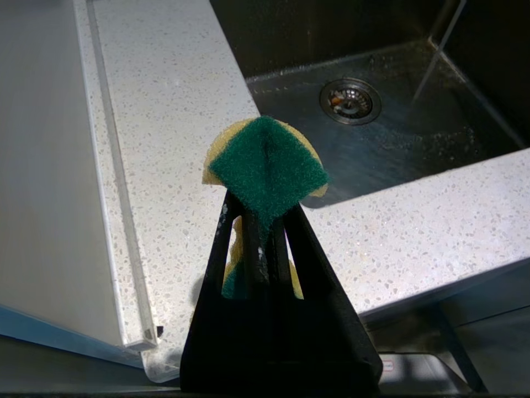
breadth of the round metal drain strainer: 12cm
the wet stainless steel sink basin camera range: 68cm
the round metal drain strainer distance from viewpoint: 70cm
